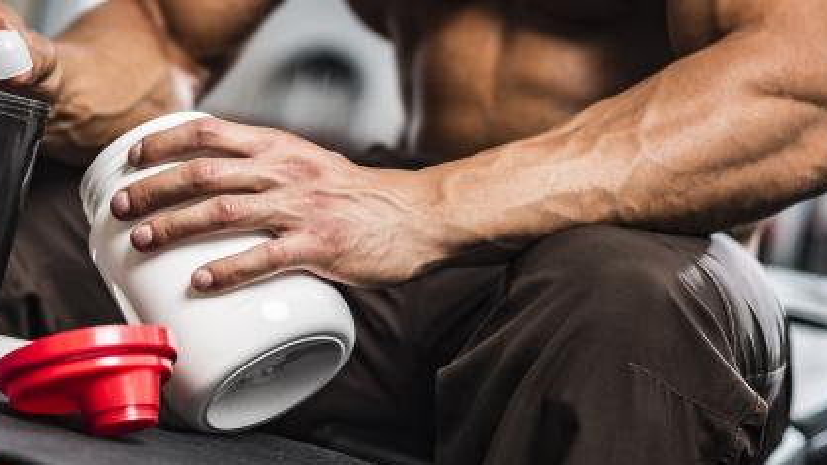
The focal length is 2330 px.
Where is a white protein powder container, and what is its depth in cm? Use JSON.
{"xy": [227, 326], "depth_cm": 131.8}
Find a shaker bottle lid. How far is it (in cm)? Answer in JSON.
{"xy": [91, 375], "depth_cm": 123.9}
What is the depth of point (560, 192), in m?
1.50
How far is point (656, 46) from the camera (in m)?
1.81
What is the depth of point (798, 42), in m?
1.55
